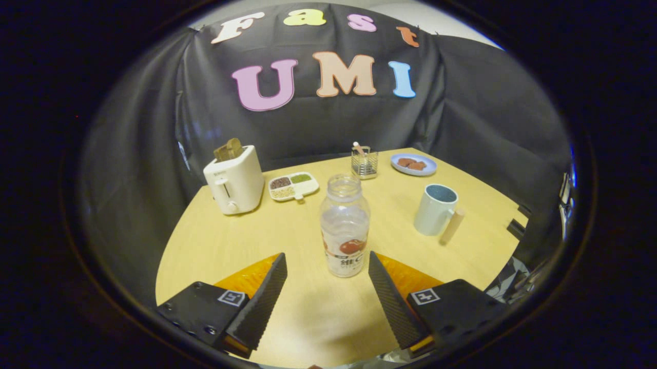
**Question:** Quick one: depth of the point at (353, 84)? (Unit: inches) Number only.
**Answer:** 27

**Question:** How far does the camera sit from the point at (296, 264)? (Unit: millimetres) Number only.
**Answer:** 288

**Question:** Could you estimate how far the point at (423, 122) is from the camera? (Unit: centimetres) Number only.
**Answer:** 93

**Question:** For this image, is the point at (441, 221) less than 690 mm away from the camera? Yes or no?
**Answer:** Yes

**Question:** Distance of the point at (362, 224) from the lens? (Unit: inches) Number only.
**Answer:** 8

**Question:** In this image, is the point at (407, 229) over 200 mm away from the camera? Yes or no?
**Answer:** Yes

